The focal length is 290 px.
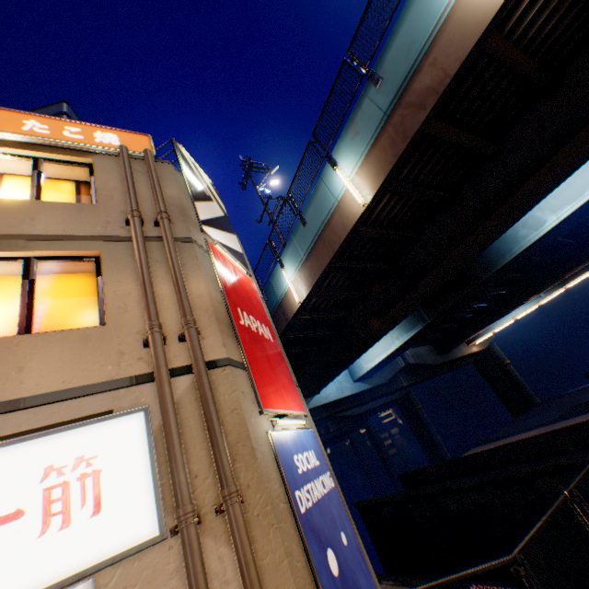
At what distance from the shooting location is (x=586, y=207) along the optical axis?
1181 centimetres

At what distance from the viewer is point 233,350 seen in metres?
5.53

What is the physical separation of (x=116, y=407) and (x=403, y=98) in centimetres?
908

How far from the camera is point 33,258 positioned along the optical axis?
16.5 ft

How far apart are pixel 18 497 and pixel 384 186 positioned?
9254mm

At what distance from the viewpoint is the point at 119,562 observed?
10.5 feet

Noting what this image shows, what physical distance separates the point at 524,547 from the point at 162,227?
8.80m

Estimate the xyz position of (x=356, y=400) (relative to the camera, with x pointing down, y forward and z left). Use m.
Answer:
(8.65, 23.97, -5.06)

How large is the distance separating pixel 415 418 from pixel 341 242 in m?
42.8

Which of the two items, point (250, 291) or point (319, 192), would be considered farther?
point (319, 192)

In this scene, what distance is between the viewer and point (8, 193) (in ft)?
20.3

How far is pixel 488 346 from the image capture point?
34594 mm

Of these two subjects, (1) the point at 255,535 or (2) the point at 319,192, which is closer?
(1) the point at 255,535

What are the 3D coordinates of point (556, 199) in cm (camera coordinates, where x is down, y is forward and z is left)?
(-386, 1194, -1061)

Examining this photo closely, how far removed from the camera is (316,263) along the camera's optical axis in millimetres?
11242

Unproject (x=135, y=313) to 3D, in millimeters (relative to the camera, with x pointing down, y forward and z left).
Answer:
(321, 5008, 2700)

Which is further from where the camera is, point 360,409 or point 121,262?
point 360,409

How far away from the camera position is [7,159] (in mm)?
6309

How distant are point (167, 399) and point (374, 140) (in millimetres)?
8326

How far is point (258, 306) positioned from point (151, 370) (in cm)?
414

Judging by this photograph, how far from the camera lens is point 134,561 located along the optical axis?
3244mm

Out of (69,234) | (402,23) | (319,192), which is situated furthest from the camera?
(319,192)

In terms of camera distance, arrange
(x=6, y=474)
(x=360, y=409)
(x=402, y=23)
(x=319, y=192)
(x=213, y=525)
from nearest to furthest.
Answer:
(x=6, y=474), (x=213, y=525), (x=402, y=23), (x=319, y=192), (x=360, y=409)
